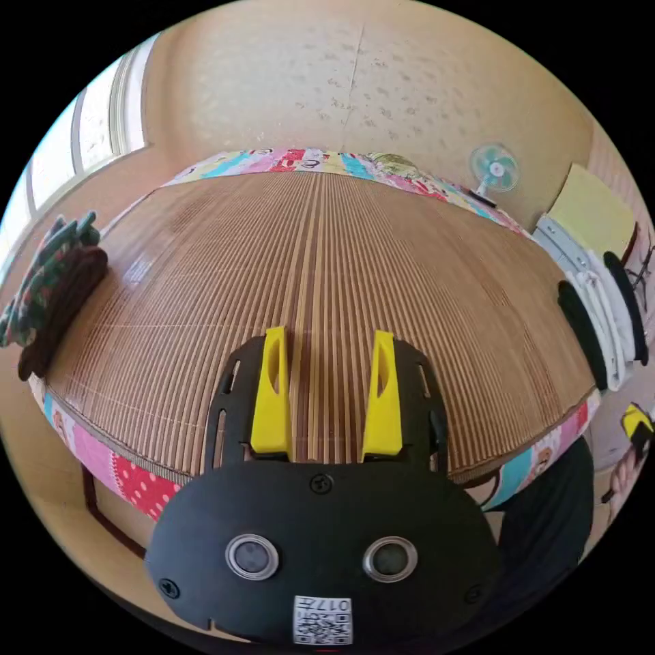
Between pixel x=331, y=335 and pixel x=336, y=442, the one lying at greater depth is pixel x=331, y=335.
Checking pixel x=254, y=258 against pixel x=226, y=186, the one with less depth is pixel x=254, y=258.
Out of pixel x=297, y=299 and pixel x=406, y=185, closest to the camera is pixel x=297, y=299.
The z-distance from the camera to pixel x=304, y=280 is 26.3 centimeters.
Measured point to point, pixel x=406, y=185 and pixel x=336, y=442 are 104.6 centimeters apart.
